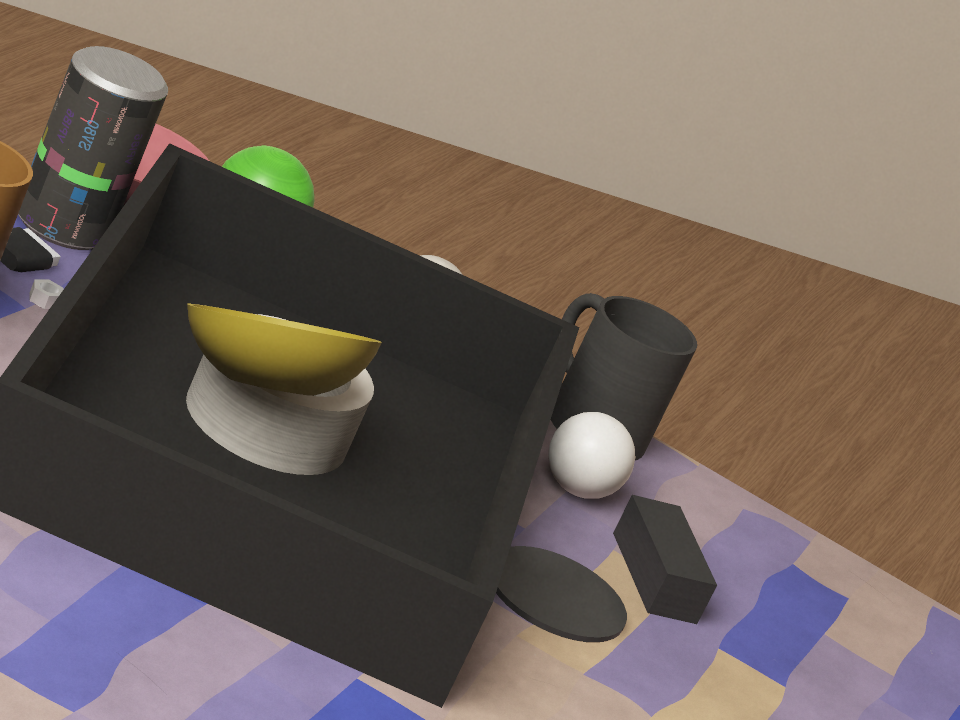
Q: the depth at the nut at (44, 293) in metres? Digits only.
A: 2.00
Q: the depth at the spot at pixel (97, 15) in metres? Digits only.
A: 4.75
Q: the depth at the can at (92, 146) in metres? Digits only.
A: 2.06
